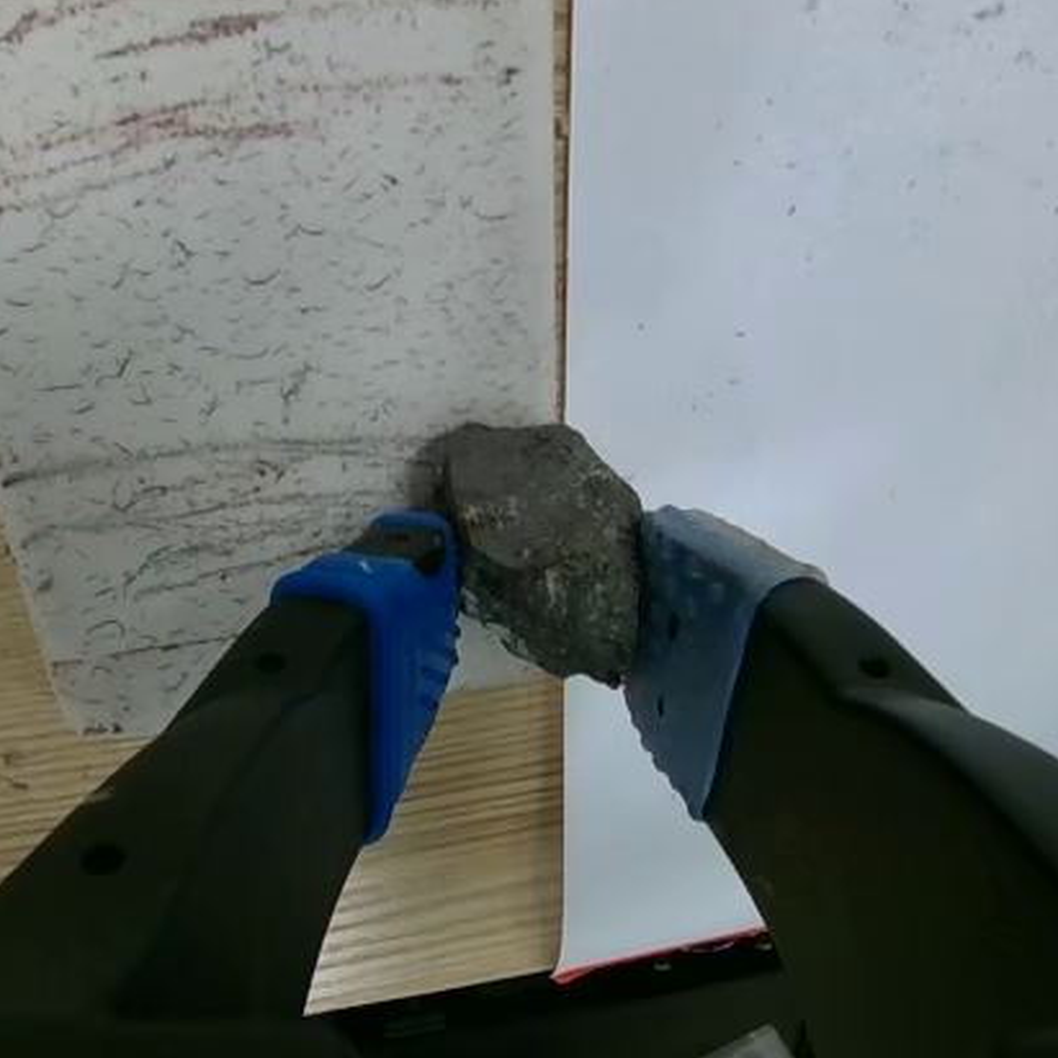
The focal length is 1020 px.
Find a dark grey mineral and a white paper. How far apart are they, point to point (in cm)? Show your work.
Dark grey mineral: pixel (544, 518), depth ≈ 12.0 cm
White paper: pixel (922, 186), depth ≈ 11.6 cm
Gap across the image ≈ 5.8 cm
Depth gap = 12.0 - 11.6 = 0.4 cm
Distance = √(gap across the image² + depth gap²) = √(5.8² + 0.4²) = 5.8 cm
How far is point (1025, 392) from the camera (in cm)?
13.4
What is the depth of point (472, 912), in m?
0.169
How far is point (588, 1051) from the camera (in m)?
0.459
